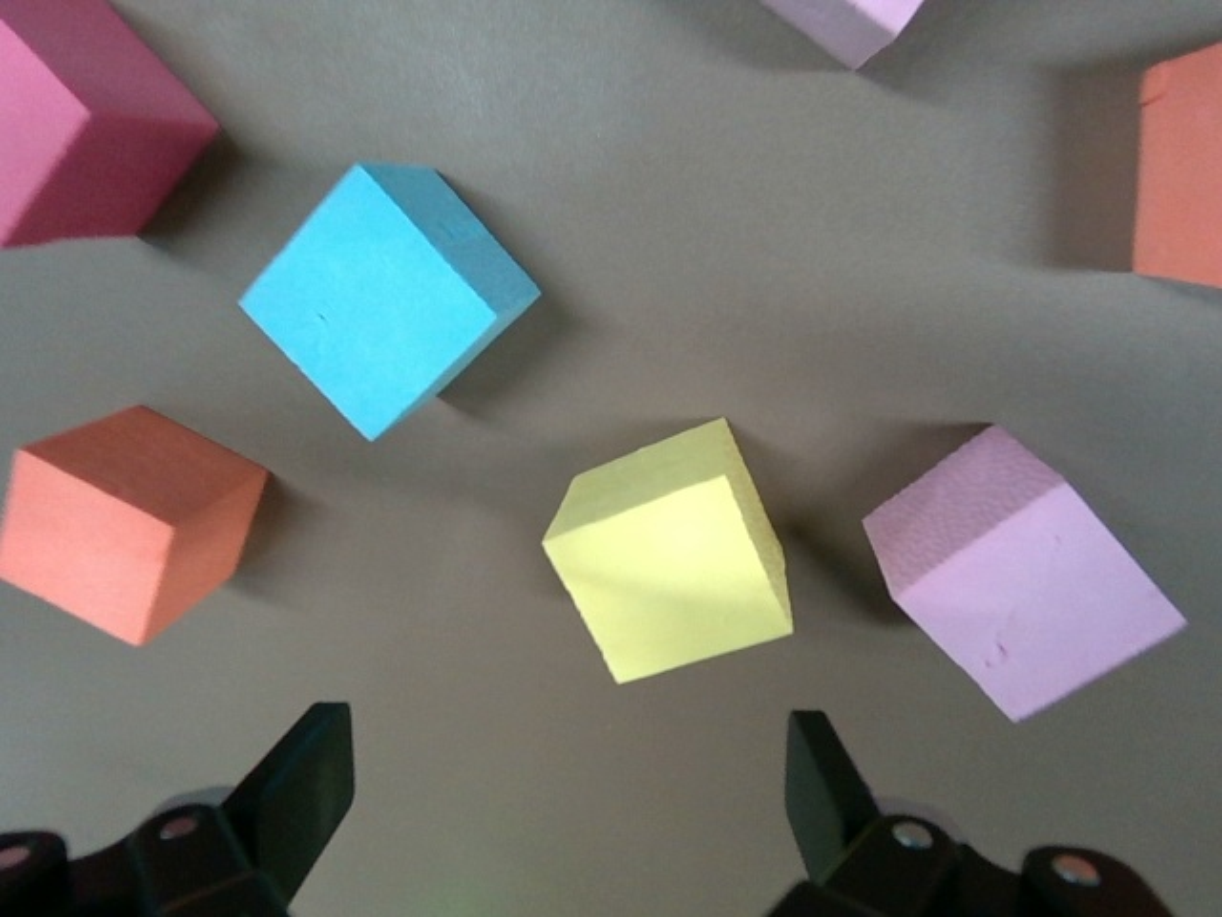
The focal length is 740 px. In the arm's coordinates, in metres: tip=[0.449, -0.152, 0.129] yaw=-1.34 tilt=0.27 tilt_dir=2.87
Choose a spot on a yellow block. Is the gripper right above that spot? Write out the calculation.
Yellow block: pixel (659, 543)
Going straight down, the gripper lands at: (617, 579)
Offset right in the picture ≈ 0.013 m
Offset up in the picture ≈ 0.013 m
Picture right, in the arm's axes = (cos(yaw), sin(yaw)) = (cos(-1.34), sin(-1.34)) = (0.229, -0.973)
Picture up, in the arm's axes = (-sin(yaw), cos(yaw)) = (0.973, 0.229)
Move = offset right × picture right + offset up × picture up = 0.013 × (0.229, -0.973) + 0.013 × (0.973, 0.229) = (0.016, -0.010) m
Goal = tip + move = (0.449, -0.152) + (0.016, -0.010) = (0.465, -0.162) m
Distance to move = √(0.016² + (-0.010)²) = 0.019 m
Lined up (within 0.02 m)? 0.019 < 0.02, so yes
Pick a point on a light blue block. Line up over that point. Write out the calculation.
Light blue block: pixel (392, 285)
Going straight down, the gripper lands at: (617, 579)
Offset right in the picture ≈ -0.065 m
Offset up in the picture ≈ 0.093 m
Picture right, in the arm's axes = (cos(yaw), sin(yaw)) = (cos(-1.34), sin(-1.34)) = (0.229, -0.973)
Picture up, in the arm's axes = (-sin(yaw), cos(yaw)) = (0.973, 0.229)
Move = offset right × picture right + offset up × picture up = -0.065 × (0.229, -0.973) + 0.093 × (0.973, 0.229) = (0.076, 0.085) m
Goal = tip + move = (0.449, -0.152) + (0.076, 0.085) = (0.525, -0.067) m
Distance to move = √(0.076² + 0.085²) = 0.114 m
Lined up to begin with (within 0.02 m)? 0.114 ≥ 0.02, so no
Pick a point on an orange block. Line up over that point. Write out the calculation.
Orange block: pixel (128, 511)
Going straight down, the gripper lands at: (617, 579)
Offset right in the picture ≈ -0.175 m
Offset up in the picture ≈ 0.016 m
Picture right, in the arm's axes = (cos(yaw), sin(yaw)) = (cos(-1.34), sin(-1.34)) = (0.229, -0.973)
Picture up, in the arm's axes = (-sin(yaw), cos(yaw)) = (0.973, 0.229)
Move = offset right × picture right + offset up × picture up = -0.175 × (0.229, -0.973) + 0.016 × (0.973, 0.229) = (-0.025, 0.174) m
Goal = tip + move = (0.449, -0.152) + (-0.025, 0.174) = (0.424, 0.022) m
Distance to move = √((-0.025)² + 0.174²) = 0.176 m
Lined up to begin with (within 0.02 m)? 0.176 ≥ 0.02, so no
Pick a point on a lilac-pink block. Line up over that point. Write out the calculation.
Lilac-pink block: pixel (999, 562)
Going straight down, the gripper lands at: (617, 579)
Offset right in the picture ≈ 0.117 m
Offset up in the picture ≈ 0.010 m
Picture right, in the arm's axes = (cos(yaw), sin(yaw)) = (cos(-1.34), sin(-1.34)) = (0.229, -0.973)
Picture up, in the arm's axes = (-sin(yaw), cos(yaw)) = (0.973, 0.229)
Move = offset right × picture right + offset up × picture up = 0.117 × (0.229, -0.973) + 0.010 × (0.973, 0.229) = (0.037, -0.112) m
Goal = tip + move = (0.449, -0.152) + (0.037, -0.112) = (0.486, -0.264) m
Distance to move = √(0.037² + (-0.112)²) = 0.118 m
Lined up to begin with (within 0.02 m)? 0.118 ≥ 0.02, so no
